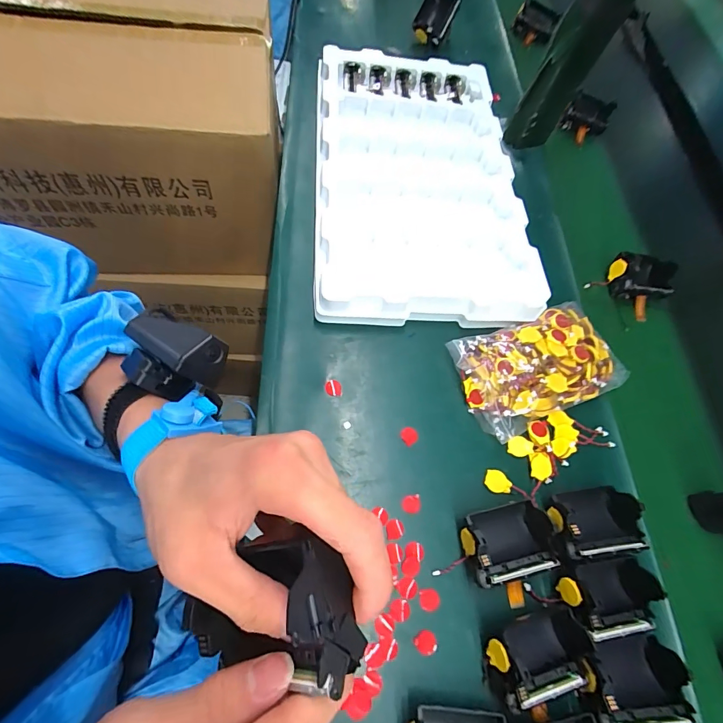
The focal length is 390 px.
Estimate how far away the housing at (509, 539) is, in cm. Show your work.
Edges: (461, 550), (553, 527)
True size ≈ 7.9 cm
Size in the image = √((553 - 461)² + (550 - 527)²) = 95 px
Depth = focal length × true size / size in the image = 390 × 7.9 / 95 = 32.4 cm
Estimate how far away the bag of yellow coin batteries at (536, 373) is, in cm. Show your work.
Edges: (467, 409), (605, 340)
True size ≈ 15.7 cm
Size in the image = √((605 - 467)² + (409 - 340)²) = 154 px
Depth = focal length × true size / size in the image = 390 × 15.7 / 154 = 39.8 cm
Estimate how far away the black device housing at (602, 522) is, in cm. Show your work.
Edges: (545, 510), (643, 510)
True size ≈ 8.6 cm
Size in the image = 643 - 545 = 98 px
Depth = focal length × true size / size in the image = 390 × 8.6 / 98 = 34.2 cm
